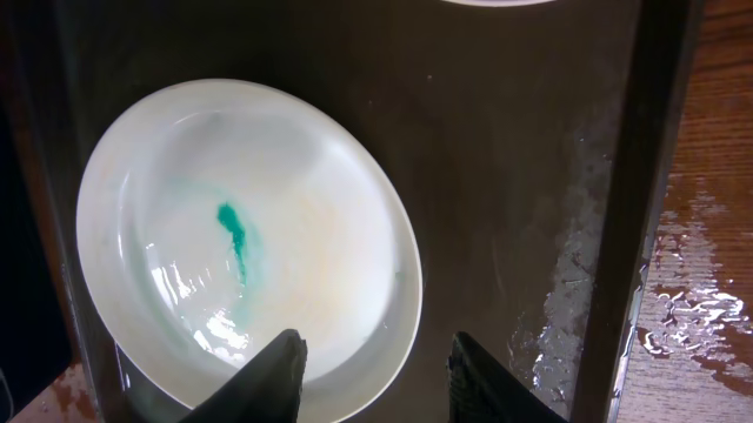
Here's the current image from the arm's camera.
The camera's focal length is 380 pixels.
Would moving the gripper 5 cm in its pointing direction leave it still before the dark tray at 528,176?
yes
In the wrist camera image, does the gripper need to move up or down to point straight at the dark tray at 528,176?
up
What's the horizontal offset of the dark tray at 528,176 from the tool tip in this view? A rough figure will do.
right 7 cm
